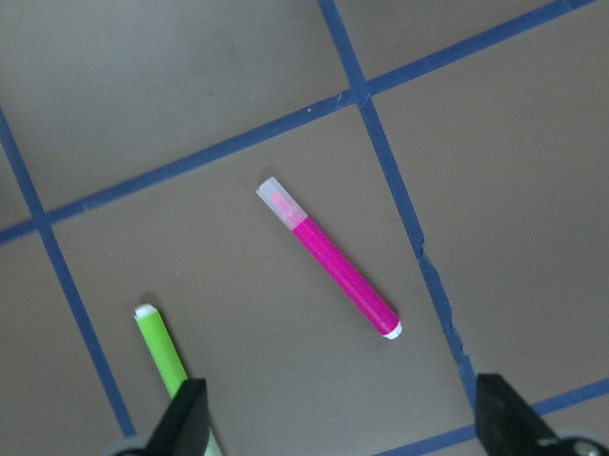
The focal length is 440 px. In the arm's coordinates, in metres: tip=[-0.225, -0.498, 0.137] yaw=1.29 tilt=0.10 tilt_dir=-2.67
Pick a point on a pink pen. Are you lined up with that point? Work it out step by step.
Pink pen: pixel (379, 313)
Spot straight below the gripper: (338, 305)
Error right in the picture ≈ 0.026 m
Error up in the picture ≈ -0.004 m
Picture right, in the arm's axes = (cos(yaw), sin(yaw)) = (cos(1.29), sin(1.29)) = (0.277, 0.961)
Picture up, in the arm's axes = (-sin(yaw), cos(yaw)) = (-0.961, 0.277)
Move = error right * picture right + error up * picture up = 0.026 * (0.277, 0.961) + (-0.004) * (-0.961, 0.277) = (0.011, 0.024) m
New position = tip + move = (-0.225, -0.498) + (0.011, 0.024) = (-0.214, -0.474) m
Length of the move = sqrt(0.011^2 + 0.024^2) = 0.026 m
Lined up (within 0.02 m)? 0.026 >= 0.02, so no
